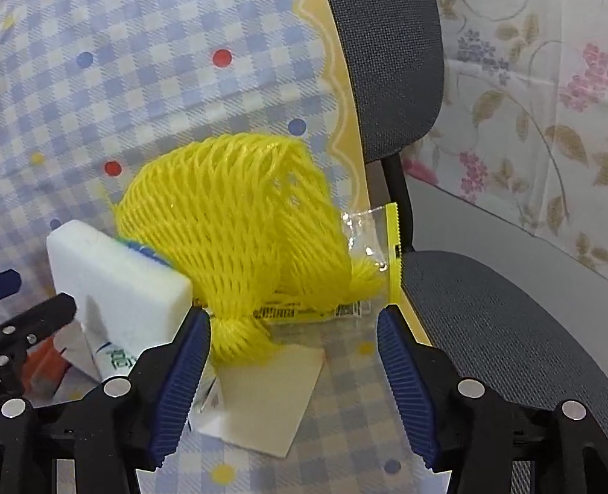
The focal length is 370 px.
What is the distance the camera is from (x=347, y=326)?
0.279 metres

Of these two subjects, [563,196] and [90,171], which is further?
[563,196]

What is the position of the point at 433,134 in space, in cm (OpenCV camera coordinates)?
(17.5, -14.9, 46.2)

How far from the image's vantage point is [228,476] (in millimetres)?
192

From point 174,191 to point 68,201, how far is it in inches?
6.81

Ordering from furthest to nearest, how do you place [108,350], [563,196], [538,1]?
1. [563,196]
2. [538,1]
3. [108,350]

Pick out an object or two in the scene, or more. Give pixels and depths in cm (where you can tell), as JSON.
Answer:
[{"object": "yellow strip", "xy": [394, 245], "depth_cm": 29.2}, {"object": "flat cream paper scrap", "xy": [269, 408], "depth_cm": 23.1}, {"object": "checked cloth", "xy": [58, 125], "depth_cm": 25.0}, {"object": "yellow foam fruit net", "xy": [240, 222]}]

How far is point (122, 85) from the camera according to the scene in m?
0.253

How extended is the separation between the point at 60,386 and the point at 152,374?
24.6 centimetres

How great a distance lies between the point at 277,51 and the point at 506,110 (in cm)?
25.9

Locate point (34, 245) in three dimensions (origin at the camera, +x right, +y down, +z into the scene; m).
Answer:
(-0.259, 0.003, 0.291)

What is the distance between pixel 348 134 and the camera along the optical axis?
0.302 meters

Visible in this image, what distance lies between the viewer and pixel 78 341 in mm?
258

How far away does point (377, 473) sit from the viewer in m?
0.183

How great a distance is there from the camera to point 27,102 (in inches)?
9.24

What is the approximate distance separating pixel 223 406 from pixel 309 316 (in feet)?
0.305

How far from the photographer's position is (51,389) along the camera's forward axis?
0.242 m

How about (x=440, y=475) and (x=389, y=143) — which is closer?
(x=440, y=475)
